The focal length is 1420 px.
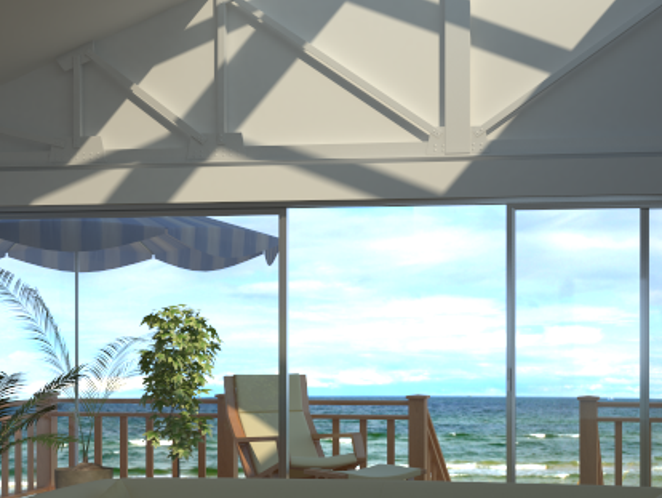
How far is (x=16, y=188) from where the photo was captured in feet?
27.8

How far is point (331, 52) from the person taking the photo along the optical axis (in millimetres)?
8174

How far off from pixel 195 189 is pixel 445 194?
1.45 metres

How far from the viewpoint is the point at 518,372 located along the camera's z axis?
778cm

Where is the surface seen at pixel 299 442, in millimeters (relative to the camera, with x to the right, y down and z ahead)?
(-211, 1319, 9627)

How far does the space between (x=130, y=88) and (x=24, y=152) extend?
73cm

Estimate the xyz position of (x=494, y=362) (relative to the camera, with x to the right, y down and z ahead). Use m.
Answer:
(1.68, 1.16, 14.38)

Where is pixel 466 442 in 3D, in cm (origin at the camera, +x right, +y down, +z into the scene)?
(138, 198, 1438)

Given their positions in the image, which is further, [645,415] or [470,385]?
[470,385]

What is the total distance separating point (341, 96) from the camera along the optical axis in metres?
8.14

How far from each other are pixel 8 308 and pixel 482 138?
3001 mm

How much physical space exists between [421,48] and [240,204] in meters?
1.35

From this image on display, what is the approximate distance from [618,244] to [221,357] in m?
2.36

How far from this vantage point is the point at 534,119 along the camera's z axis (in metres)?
7.87

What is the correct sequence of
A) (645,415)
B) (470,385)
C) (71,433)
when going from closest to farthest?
(645,415) < (71,433) < (470,385)

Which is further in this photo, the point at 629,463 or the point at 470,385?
the point at 470,385

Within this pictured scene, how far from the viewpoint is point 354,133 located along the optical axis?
319 inches

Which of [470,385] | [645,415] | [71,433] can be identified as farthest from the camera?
[470,385]

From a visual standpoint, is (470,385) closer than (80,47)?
No

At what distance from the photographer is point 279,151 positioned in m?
8.16

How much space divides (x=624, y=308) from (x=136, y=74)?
10.3 ft

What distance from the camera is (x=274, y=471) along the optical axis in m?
8.13

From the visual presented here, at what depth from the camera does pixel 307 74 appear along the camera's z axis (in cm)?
820
